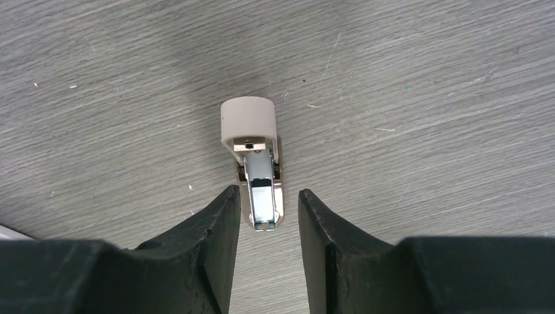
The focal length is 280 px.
- quick q: the small tan rounded block seen at (247,118) under 0.2 m from the cam? Yes or no?
= Yes.
- quick q: the point at (272,127) under 0.2 m from the cam? Yes or no?
= Yes.
- quick q: the point at (488,194) under 0.4 m from the cam? Yes or no?
= Yes.
- quick q: the point at (413,140) under 0.3 m from the cam? Yes or no?
= Yes.
- quick q: the point at (516,74) under 0.08 m from the cam? Yes or no?
= No.
- quick q: the point at (473,244) under 0.05 m from the cam? Yes or no?
= Yes.
- I'd like the distance from the camera to the point at (136,173). Give it in m.
= 0.184
- How much distance separates the camera from the point at (254,275) in m?
= 0.212
